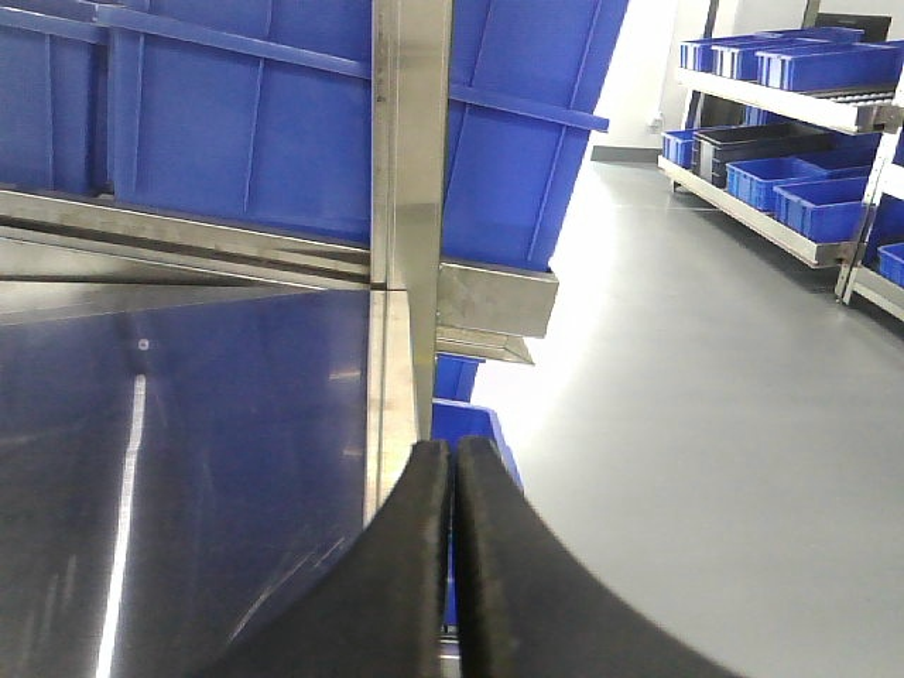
1. Measure the straight-line distance from the small blue bin at (51, 45) to the small blue crate at (824, 211). Use meters.
Approx. 2.93m
2. how wide would u say the small blue crate at (824, 211) is
Use meters.
Approx. 0.36m
3. Estimate depth: the small blue crate at (824, 211). Use meters.
Approx. 2.88m
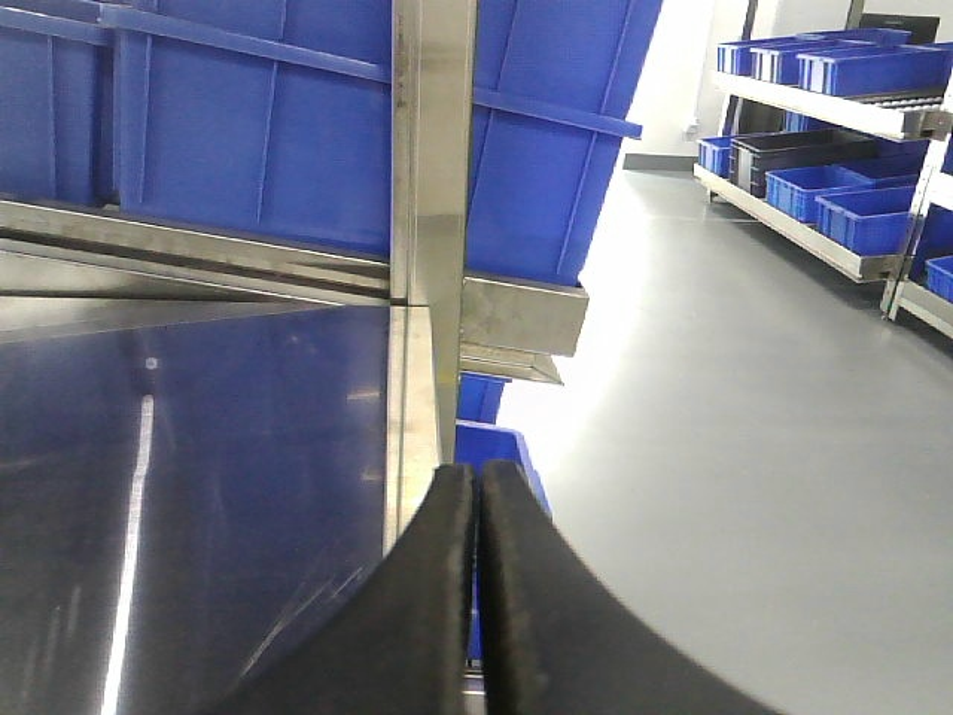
4. Measure the straight-line distance from the far-edge deep blue plastic bin at (481, 443) to the small blue crate at (865, 222). Use meters.
Approx. 2.30m
5. Estimate depth: the small blue crate at (865, 222). Use meters.
Approx. 2.88m
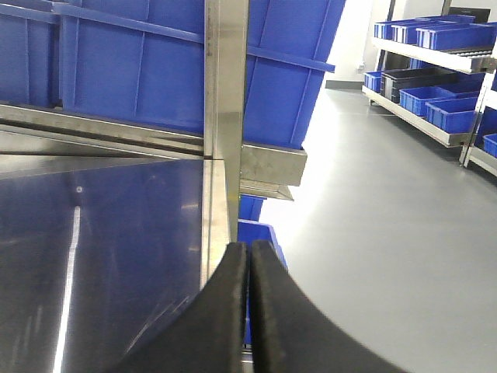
6. Measure the straight-line distance from the far-edge deep blue plastic bin at (251, 231) to the small blue crate at (453, 116). Use meters.
Approx. 2.31m
7. Estimate depth: the small blue crate at (453, 116). Use meters.
Approx. 2.88m
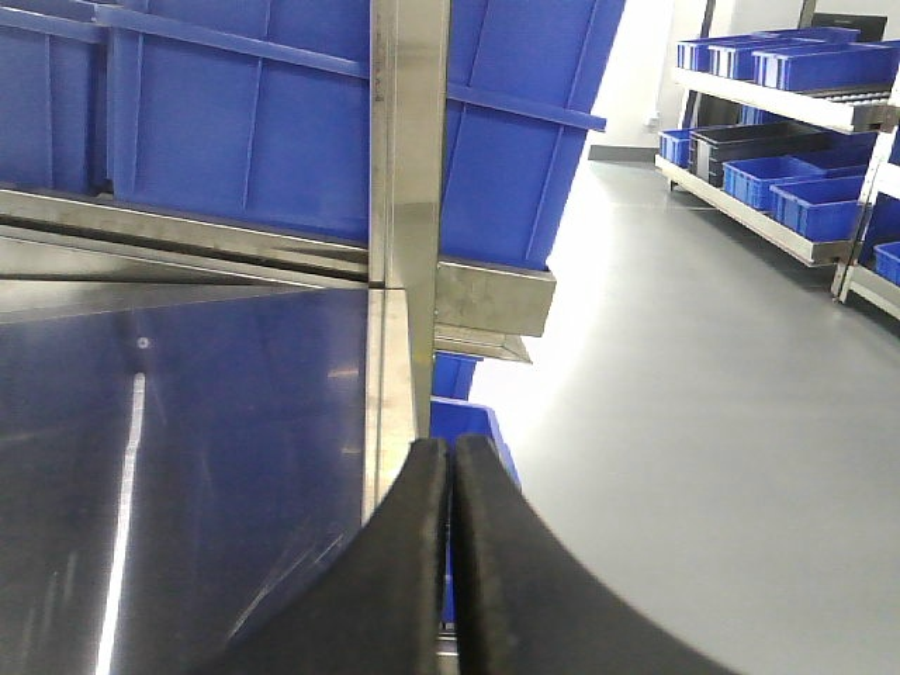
8. Measure the straight-line distance from the small blue crate at (820, 210) to the small blue bin at (51, 45). Use meters.
Approx. 2.93m
9. Estimate depth: the small blue crate at (820, 210). Use meters.
Approx. 2.88m
